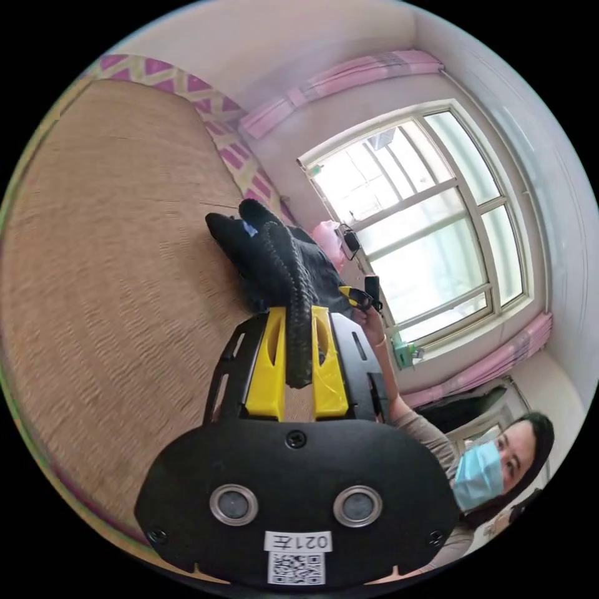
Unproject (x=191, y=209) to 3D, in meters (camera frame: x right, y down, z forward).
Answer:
(-0.353, -0.306, 0.451)

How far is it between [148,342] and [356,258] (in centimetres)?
143.2

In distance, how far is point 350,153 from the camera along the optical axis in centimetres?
114.5

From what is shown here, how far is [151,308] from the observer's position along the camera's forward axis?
0.891 ft

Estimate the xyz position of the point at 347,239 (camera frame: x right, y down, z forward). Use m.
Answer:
(0.372, -0.523, 1.337)

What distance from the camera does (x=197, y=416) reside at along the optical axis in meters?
0.259

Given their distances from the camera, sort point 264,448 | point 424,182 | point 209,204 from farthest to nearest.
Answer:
point 424,182, point 209,204, point 264,448

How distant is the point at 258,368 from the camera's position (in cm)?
7.6

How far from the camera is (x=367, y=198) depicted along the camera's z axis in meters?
1.261

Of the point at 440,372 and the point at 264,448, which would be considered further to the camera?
the point at 440,372

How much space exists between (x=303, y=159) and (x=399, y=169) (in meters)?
0.838

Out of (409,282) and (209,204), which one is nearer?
(209,204)

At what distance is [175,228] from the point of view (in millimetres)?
379

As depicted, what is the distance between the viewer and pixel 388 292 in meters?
1.517

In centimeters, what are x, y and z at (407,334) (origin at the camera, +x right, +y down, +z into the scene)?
(106.8, 29.5, 155.8)

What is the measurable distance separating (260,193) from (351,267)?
0.900 metres

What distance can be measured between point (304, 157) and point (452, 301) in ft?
6.003

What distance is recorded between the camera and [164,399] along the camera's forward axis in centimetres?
22.5

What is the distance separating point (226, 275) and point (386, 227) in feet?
4.484

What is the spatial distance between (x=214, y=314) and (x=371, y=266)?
141.6 cm

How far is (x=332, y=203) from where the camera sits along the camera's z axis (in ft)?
4.425

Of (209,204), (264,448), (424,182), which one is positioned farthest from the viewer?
(424,182)

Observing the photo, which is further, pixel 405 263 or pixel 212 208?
pixel 405 263
